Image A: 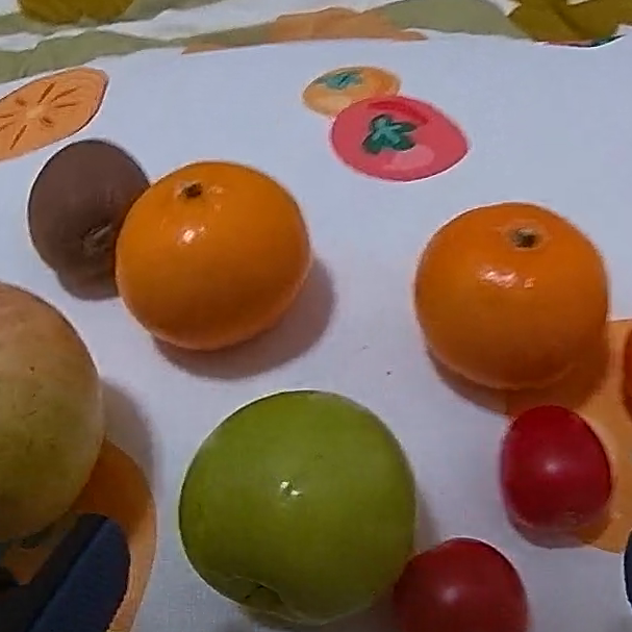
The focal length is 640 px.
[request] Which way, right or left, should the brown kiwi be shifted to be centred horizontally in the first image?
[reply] Right.
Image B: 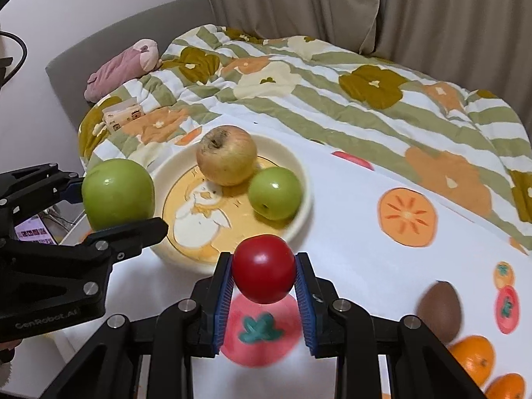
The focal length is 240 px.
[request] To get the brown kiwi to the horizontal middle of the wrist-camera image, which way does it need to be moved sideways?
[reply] Left.
